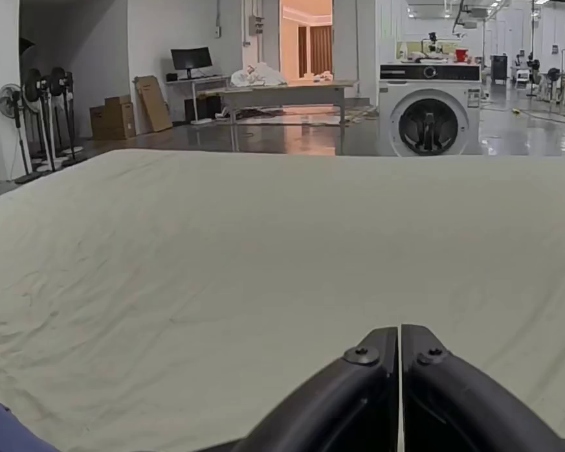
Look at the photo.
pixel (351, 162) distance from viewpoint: 0.98 meters
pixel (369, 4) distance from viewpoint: 5.86 meters
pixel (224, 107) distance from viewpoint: 6.45 meters
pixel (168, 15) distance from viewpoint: 5.62 meters
